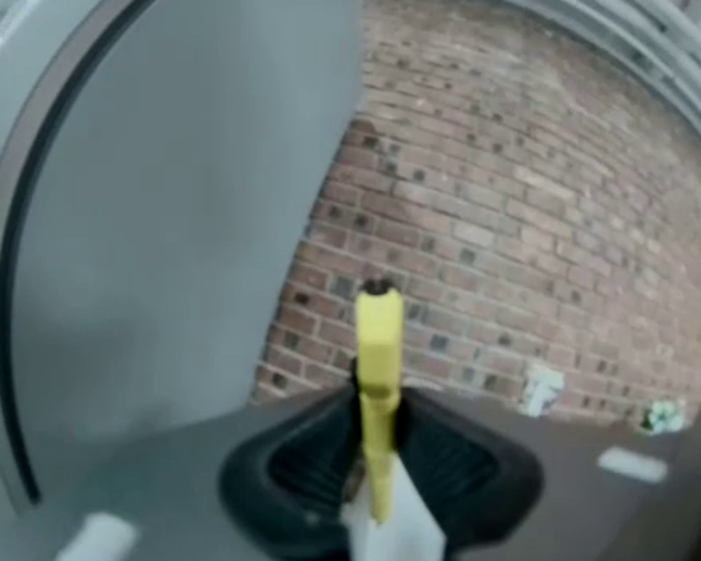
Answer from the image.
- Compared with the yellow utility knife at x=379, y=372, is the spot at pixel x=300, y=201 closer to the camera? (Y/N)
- N
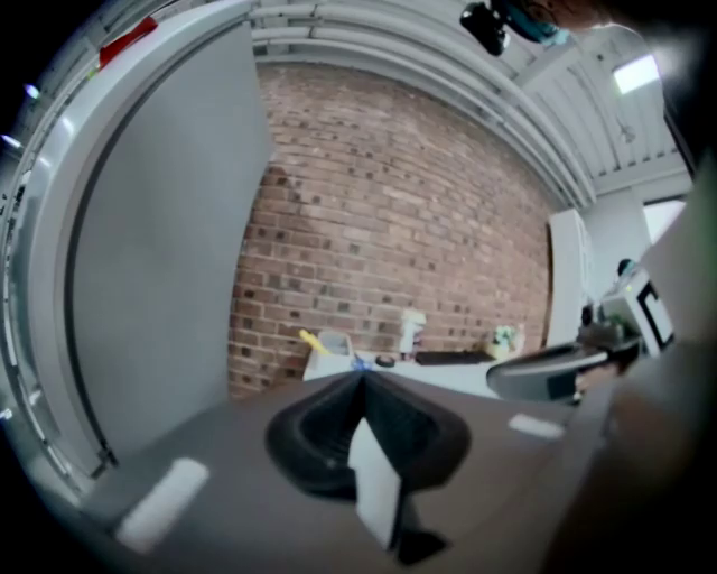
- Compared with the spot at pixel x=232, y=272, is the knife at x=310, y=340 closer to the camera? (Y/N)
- Y
